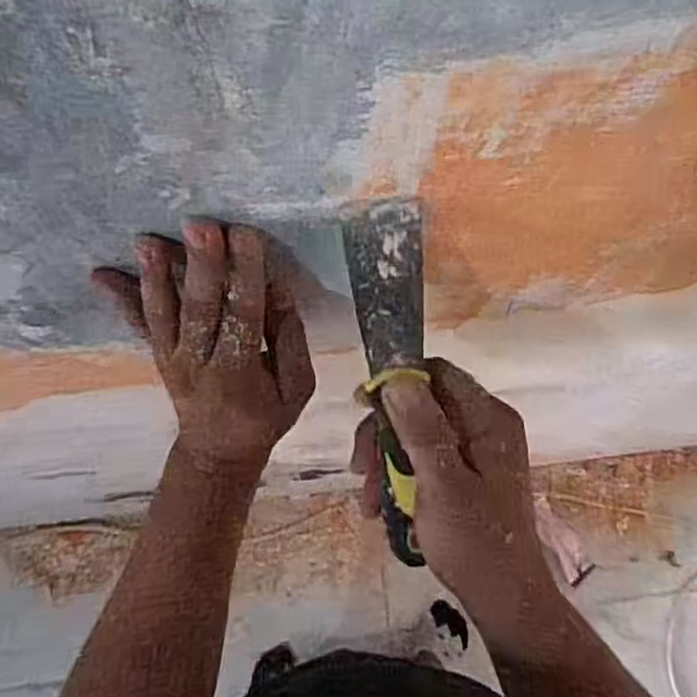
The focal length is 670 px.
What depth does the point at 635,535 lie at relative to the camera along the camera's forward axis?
1480mm

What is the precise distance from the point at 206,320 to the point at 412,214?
0.115 meters

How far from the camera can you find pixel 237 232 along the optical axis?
307 millimetres

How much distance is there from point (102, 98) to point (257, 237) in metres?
0.111

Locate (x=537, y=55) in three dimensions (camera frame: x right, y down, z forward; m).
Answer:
(0.065, -0.100, 0.215)

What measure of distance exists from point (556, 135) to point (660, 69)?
0.155 feet

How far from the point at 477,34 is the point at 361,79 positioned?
1.63 inches

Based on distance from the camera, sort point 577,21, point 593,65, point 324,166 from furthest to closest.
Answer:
point 324,166 → point 593,65 → point 577,21

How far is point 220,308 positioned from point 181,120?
117mm

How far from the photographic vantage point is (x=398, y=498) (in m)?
0.350

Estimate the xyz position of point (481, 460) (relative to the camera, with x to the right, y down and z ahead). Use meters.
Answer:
(0.064, 0.050, 0.330)

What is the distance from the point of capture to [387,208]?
0.299 meters

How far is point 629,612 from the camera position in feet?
4.743

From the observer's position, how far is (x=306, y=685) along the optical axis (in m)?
0.474

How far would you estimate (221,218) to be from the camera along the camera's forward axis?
0.298 m

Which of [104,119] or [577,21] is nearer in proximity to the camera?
[577,21]

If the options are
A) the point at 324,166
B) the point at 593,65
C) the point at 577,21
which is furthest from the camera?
the point at 324,166

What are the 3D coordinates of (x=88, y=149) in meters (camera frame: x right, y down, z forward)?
(-0.096, -0.075, 0.241)

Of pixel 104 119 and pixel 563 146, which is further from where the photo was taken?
pixel 563 146

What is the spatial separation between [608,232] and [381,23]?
0.751 feet

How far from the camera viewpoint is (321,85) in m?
0.218

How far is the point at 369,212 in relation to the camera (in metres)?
0.300
